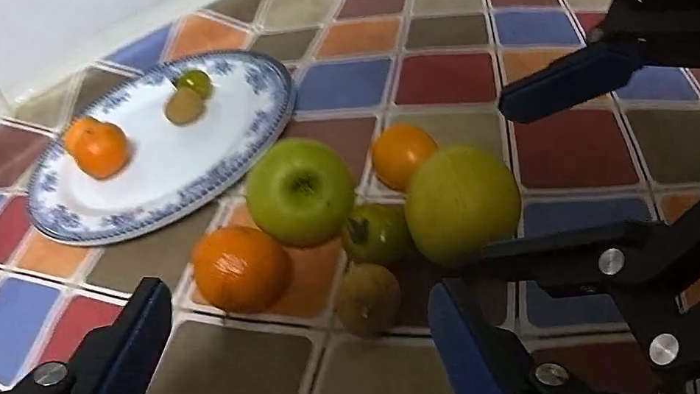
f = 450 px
**How far does the camera sit from the small orange fruit at (x=241, y=266) (centimetres)? A rough figure will do.**
18 centimetres

**Would you say the small orange fruit at (x=241, y=266) is wider than 2 centimetres?**
Yes

**What is the true 3D distance from the small orange fruit at (x=241, y=266) to the green apple at (x=298, y=187) (centimetres)? A rough figure will do.**
4 centimetres

